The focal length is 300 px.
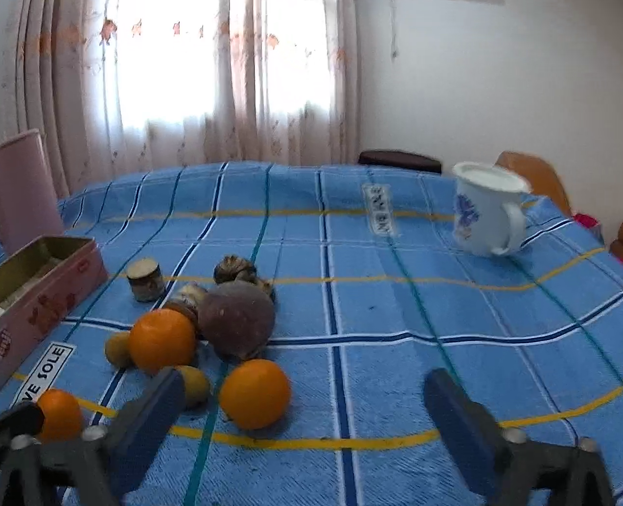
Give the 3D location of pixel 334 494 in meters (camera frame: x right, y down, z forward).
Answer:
(0.011, 0.110, 0.104)

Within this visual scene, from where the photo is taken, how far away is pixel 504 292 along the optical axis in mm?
255

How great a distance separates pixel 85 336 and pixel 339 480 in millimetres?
225

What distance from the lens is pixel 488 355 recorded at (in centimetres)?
18.3

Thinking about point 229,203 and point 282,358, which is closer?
point 282,358

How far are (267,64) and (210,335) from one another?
171.2cm

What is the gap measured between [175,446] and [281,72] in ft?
6.22

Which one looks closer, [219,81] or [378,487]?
[378,487]

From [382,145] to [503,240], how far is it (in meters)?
2.33

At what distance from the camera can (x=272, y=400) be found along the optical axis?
0.14 meters

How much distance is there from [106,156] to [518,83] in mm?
2605

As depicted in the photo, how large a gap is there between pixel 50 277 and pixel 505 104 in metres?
2.59

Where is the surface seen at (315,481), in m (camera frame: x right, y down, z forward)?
(0.003, 0.107, 0.112)

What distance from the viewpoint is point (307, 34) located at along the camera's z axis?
1653mm

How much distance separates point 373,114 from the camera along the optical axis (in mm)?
2350

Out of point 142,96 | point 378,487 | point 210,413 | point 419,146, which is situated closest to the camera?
point 378,487

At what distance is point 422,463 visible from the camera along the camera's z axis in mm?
116

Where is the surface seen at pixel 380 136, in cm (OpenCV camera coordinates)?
(58.9, -100.7, 239.4)

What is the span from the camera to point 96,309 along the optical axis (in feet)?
0.75

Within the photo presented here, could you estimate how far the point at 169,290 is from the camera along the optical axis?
0.26m

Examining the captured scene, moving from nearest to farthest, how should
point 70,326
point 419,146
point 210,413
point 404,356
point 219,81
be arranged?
1. point 210,413
2. point 404,356
3. point 70,326
4. point 219,81
5. point 419,146

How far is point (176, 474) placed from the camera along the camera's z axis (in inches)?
4.28
